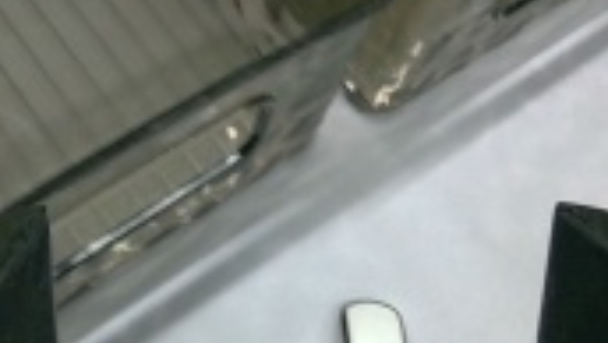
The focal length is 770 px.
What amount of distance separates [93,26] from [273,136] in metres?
0.08

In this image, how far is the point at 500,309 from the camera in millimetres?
231

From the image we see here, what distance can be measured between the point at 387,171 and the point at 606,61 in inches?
3.73

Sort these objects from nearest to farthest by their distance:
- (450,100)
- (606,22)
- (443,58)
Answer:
(443,58) → (450,100) → (606,22)

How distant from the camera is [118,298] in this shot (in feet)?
0.68

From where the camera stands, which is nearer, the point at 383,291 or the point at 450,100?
the point at 383,291

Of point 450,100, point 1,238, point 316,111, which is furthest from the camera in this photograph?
point 450,100

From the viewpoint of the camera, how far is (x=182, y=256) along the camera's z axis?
0.22 metres

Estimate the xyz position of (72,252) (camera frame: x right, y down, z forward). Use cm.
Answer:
(-5.6, 1.9, 17.9)

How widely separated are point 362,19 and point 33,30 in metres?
0.12

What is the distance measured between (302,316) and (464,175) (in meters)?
0.07

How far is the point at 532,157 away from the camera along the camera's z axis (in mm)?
255

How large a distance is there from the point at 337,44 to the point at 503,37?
0.11m

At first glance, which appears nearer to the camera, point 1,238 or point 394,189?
point 1,238

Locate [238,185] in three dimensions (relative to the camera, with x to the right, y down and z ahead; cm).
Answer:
(-1.9, 0.4, 22.0)

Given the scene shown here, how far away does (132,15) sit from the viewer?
9.63 inches

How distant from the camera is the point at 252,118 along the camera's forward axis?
18.9 centimetres

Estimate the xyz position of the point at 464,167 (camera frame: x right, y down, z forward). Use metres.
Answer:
(0.050, -0.001, 0.248)

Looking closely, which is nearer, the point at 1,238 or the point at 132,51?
the point at 1,238

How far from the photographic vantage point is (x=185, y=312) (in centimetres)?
21.0

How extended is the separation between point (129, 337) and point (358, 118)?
0.327 ft

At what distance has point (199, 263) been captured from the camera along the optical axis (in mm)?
217

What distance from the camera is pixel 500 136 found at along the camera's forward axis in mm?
256
